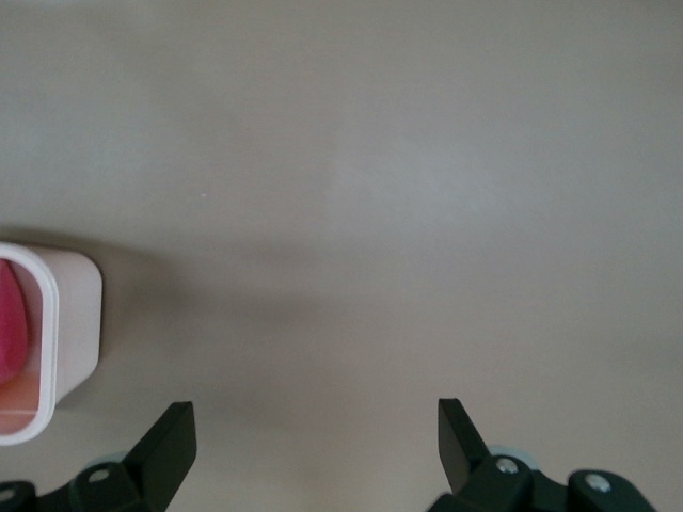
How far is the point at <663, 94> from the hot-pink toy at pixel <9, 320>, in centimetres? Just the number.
89.9
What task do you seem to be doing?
Possibly picking from or placing into a container
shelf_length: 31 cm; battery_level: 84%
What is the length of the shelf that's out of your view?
31 cm
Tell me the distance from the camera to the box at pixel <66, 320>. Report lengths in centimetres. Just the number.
48.4
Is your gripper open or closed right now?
The gripper is open, with a wide gap between its two fingers.
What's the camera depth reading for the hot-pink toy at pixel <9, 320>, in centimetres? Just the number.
52.2
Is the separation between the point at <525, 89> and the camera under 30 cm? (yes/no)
no
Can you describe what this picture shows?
Two black gripper fingers reach in from the bottom edge over a plain greyish-beige surface, with a whitish container holding a pinkish-red object partly in view at the left.
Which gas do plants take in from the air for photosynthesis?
Carbon dioxide
